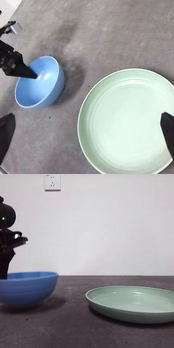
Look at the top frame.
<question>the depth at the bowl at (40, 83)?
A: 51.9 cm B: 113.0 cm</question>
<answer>A</answer>
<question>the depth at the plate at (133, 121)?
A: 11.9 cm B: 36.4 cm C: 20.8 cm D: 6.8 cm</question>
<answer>B</answer>
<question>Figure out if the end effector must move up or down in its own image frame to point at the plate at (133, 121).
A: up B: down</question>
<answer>B</answer>
